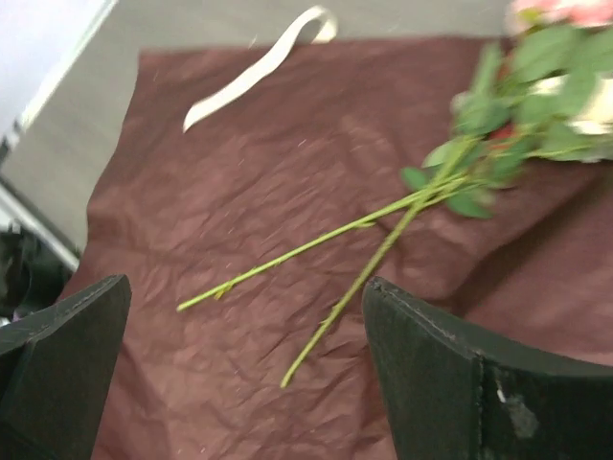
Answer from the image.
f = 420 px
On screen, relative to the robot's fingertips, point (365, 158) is higher.
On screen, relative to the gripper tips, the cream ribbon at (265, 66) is higher.
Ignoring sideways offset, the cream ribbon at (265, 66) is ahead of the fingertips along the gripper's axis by 15 inches.
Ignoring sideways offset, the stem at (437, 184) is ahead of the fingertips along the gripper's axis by 7 inches.
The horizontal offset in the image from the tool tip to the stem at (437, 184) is 7 inches to the right.
